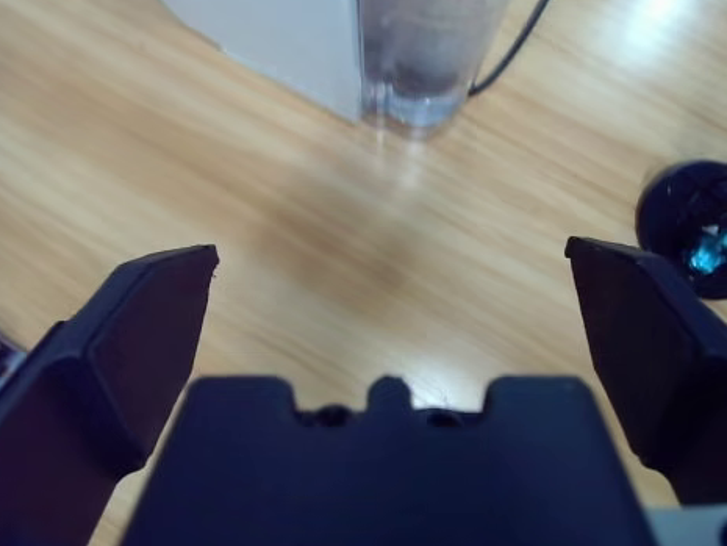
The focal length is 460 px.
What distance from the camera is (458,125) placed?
1.212 feet

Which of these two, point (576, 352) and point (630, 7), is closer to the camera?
point (576, 352)

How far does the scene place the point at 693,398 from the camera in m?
0.074

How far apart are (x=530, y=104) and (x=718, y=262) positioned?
18.2 centimetres

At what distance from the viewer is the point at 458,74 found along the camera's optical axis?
0.285 metres

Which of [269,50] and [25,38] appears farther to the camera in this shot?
[25,38]

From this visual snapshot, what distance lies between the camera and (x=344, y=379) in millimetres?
342

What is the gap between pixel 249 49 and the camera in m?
0.349

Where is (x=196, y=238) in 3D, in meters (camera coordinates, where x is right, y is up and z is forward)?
(-0.126, 0.026, 0.359)

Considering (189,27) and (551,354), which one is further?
(189,27)

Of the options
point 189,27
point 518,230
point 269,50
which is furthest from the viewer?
point 189,27

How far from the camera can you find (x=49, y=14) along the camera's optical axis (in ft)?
1.270

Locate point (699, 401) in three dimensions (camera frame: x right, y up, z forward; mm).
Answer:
(55, -21, 73)

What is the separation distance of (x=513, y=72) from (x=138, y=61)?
0.994 feet

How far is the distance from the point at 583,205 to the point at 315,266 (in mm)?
217

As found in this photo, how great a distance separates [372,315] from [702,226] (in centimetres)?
24.7

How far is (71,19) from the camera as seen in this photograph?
0.386 meters

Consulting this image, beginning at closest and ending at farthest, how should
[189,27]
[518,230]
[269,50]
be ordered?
[269,50] < [518,230] < [189,27]

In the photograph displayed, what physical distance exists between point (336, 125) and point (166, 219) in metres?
0.150

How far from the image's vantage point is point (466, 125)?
1.212 feet

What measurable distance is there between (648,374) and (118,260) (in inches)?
14.30

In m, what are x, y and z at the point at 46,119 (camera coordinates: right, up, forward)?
(-0.248, 0.120, 0.374)

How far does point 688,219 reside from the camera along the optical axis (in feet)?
1.115
